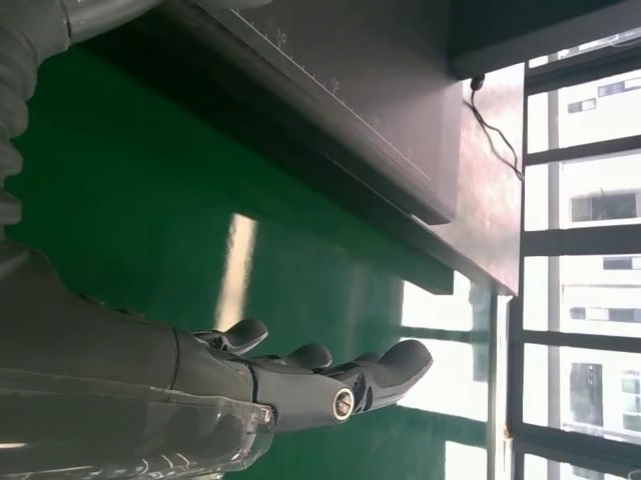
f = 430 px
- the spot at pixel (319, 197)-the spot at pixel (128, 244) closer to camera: spot at pixel (128, 244)
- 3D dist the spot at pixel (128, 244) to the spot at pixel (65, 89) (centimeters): 9
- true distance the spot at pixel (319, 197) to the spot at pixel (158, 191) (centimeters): 15
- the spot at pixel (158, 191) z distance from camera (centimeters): 26
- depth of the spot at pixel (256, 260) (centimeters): 32
